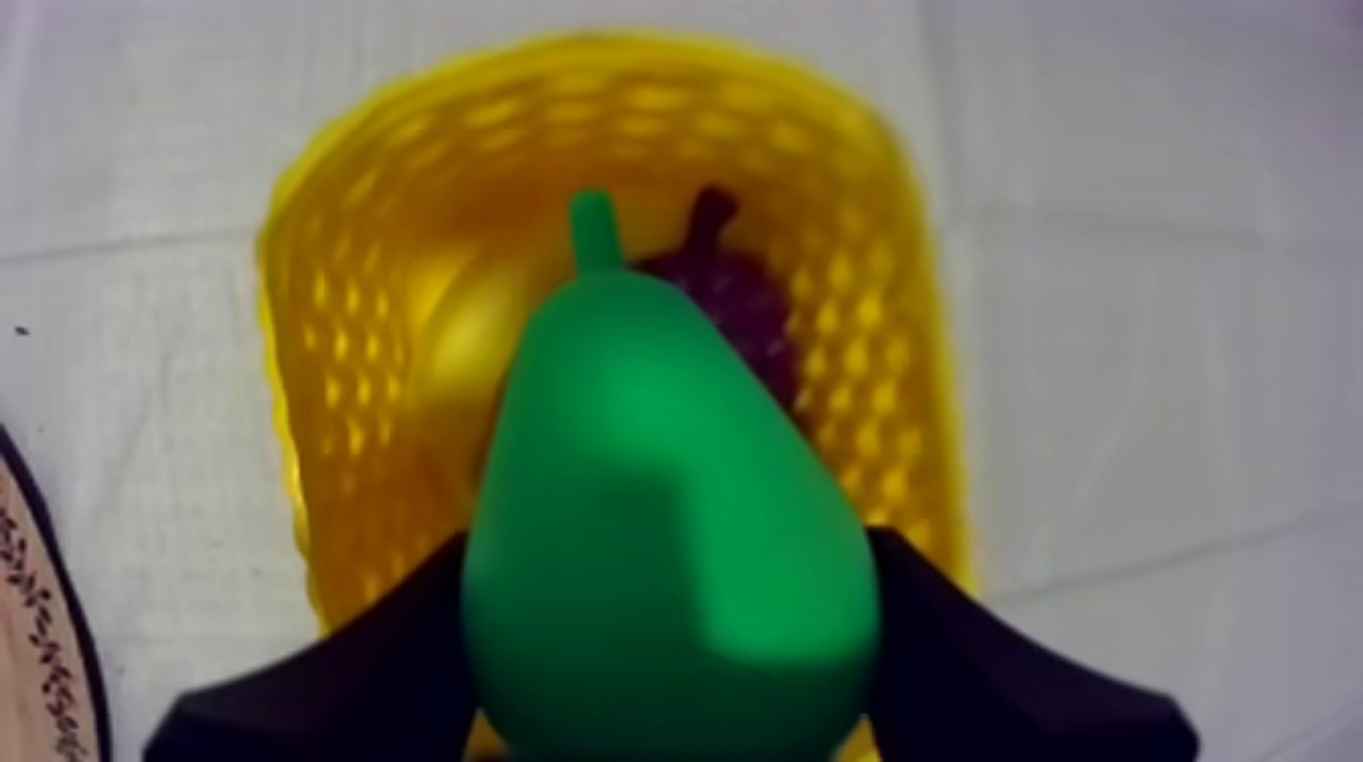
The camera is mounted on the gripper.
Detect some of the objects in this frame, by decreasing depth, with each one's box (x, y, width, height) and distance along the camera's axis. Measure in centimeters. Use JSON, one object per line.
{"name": "purple toy grapes", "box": [641, 186, 156, 225], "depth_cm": 24.9}
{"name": "yellow toy fruit", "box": [406, 253, 164, 239], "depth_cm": 24.7}
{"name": "yellow plastic basket", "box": [258, 34, 714, 594], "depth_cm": 21.6}

